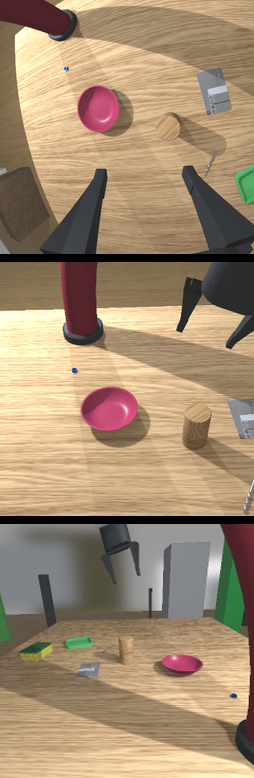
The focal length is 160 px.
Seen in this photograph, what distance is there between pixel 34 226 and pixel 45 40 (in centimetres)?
168.3

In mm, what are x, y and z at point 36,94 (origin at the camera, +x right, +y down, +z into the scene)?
(-266, -94, 423)

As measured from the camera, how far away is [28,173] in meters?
1.39

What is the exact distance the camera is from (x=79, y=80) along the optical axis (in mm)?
370

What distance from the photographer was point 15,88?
133.5cm

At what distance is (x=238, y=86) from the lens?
266 millimetres

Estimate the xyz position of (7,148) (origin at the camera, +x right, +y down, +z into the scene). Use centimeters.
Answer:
(-137.9, 24.4, 153.6)

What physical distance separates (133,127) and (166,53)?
6.68 inches

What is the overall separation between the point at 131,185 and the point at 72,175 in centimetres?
17.1

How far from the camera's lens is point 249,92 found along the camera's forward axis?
26.0 centimetres

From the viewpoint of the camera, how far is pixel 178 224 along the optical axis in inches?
14.08

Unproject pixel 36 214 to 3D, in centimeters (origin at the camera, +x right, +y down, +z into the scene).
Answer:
(-93.9, 89.0, 133.8)

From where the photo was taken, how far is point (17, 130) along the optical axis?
141.2 cm

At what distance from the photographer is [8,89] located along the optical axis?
137.4cm

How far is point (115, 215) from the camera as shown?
0.41 meters
